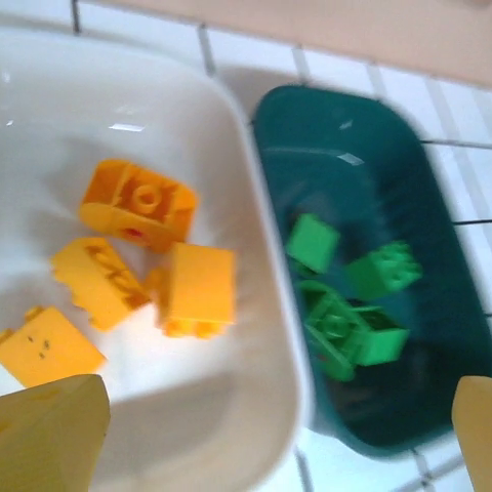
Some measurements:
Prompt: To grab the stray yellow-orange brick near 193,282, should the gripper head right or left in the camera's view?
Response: Left.

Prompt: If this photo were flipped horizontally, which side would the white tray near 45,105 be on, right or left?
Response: Right.

